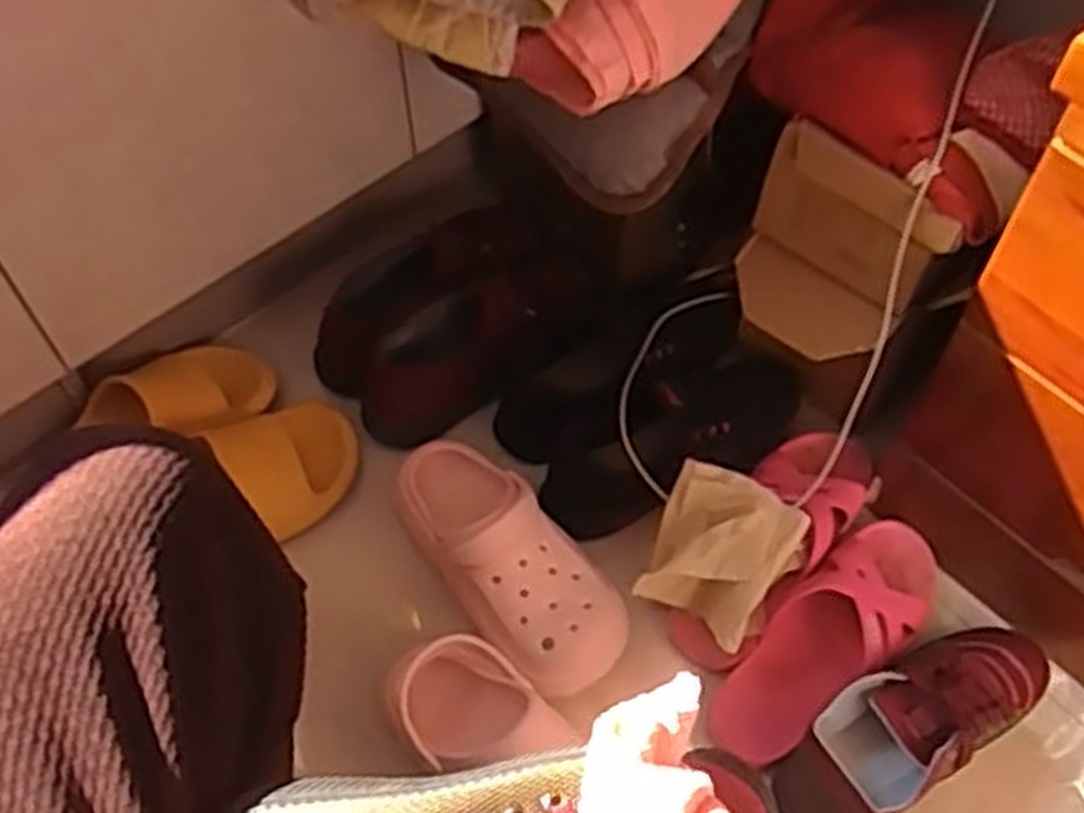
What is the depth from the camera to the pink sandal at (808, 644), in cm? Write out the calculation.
Edges: (715, 747), (926, 542)
Actual size parallel to the image plane: about 23.5 cm
Apparent size = sqrt((926 - 715)^2 + (747 - 542)^2) = 294 px
Focal length: about 1100 px
Distance from the camera = focal length * actual size / apparent size = 1100 * 23.5 / 294 = 87.9 cm
